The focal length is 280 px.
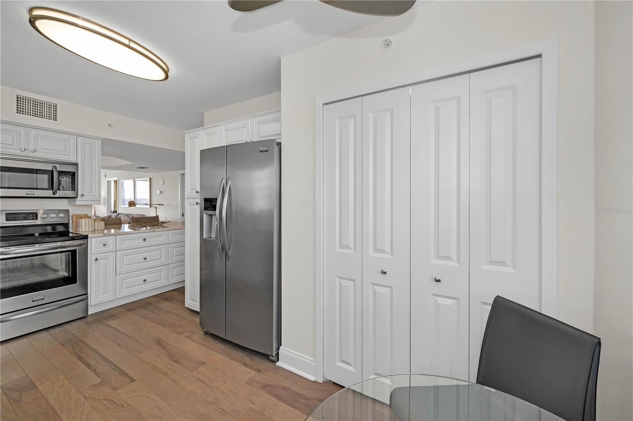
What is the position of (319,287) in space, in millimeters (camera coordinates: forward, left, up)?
(2102, -20, -585)

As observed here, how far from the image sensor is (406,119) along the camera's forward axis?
1.75 meters

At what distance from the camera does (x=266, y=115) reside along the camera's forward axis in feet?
9.09

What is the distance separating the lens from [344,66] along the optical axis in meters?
2.02

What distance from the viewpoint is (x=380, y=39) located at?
1878mm

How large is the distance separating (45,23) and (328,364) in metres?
2.95

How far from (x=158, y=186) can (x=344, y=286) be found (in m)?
7.47

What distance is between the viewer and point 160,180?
767 cm

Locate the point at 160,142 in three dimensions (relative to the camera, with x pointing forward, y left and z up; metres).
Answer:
(4.44, 2.52, 1.09)

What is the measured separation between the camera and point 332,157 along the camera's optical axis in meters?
2.05

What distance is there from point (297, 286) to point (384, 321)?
2.44ft

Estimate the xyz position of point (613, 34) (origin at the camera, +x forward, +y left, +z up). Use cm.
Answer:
(114, -122, 73)

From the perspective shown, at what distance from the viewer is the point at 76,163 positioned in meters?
3.46

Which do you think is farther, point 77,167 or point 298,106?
point 77,167

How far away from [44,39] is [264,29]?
5.56ft

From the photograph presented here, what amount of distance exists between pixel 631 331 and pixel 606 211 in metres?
0.48

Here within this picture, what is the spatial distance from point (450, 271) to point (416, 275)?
0.65ft

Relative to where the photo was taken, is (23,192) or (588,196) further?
(23,192)

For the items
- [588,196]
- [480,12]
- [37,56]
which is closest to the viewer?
[588,196]

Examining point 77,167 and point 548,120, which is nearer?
point 548,120

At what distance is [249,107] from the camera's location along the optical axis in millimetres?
3475

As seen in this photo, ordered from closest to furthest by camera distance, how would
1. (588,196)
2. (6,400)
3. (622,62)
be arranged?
1. (622,62)
2. (588,196)
3. (6,400)

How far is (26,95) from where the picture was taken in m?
3.07
